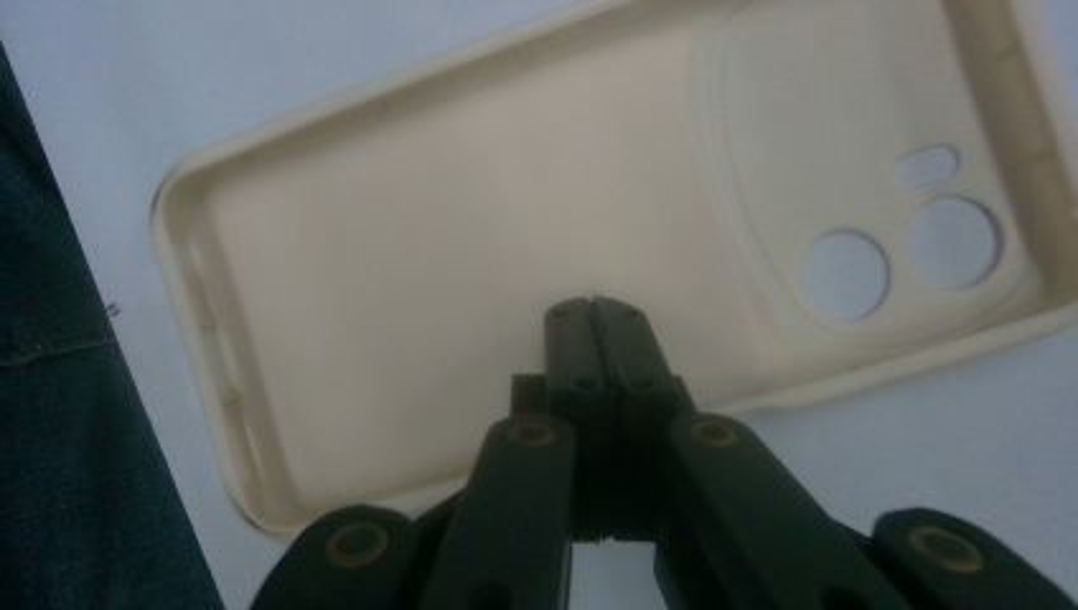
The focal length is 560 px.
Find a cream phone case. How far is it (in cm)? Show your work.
Position in the image: (509, 240)
Opposite edges: (188, 341), (1044, 110)
Size in pixels = sqrt((1044 - 188)^2 + (341 - 110)^2) = 887 px
Physical size ≈ 18.0 cm
Distance = focal length * physical size / size in pixels = 560 * 18.0 / 887 = 11.4 cm
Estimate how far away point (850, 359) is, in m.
0.108
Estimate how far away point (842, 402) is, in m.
0.108
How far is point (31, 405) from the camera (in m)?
0.169
